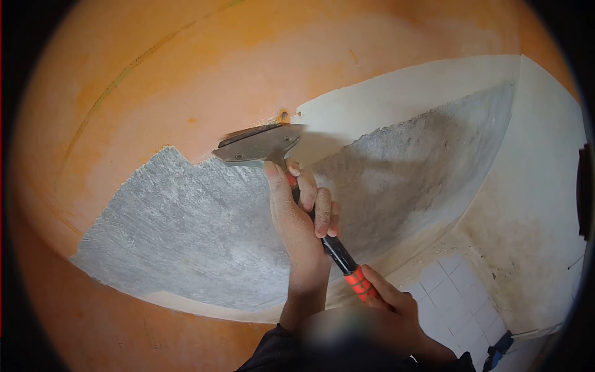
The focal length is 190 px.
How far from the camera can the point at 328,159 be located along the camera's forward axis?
0.31 metres

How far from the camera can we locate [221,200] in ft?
0.94

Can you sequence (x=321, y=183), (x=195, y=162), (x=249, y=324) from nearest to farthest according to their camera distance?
1. (x=195, y=162)
2. (x=321, y=183)
3. (x=249, y=324)

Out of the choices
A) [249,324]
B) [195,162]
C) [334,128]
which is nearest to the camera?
[195,162]

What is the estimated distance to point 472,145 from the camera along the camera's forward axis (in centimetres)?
49.5

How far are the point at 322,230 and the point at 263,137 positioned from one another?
12.6 cm

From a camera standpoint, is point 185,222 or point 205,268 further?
point 205,268

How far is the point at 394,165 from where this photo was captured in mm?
384

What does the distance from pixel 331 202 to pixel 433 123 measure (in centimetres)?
33.0

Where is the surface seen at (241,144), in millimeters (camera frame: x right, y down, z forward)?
(-68, -55, 209)

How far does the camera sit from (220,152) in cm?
20.2

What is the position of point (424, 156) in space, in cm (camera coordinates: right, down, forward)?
(31.8, -9.1, 41.0)

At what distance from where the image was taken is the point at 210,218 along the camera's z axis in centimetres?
30.3

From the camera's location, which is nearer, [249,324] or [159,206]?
[159,206]

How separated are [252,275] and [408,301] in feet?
1.48

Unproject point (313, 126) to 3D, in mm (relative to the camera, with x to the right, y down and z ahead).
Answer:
(17, -90, 253)

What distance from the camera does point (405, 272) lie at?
169.4 cm

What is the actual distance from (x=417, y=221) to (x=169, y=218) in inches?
34.37

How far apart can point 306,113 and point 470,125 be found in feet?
1.89

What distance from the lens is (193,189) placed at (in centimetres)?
25.2

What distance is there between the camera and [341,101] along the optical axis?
0.24 meters

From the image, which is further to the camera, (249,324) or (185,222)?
(249,324)

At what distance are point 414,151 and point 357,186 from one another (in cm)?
16.8
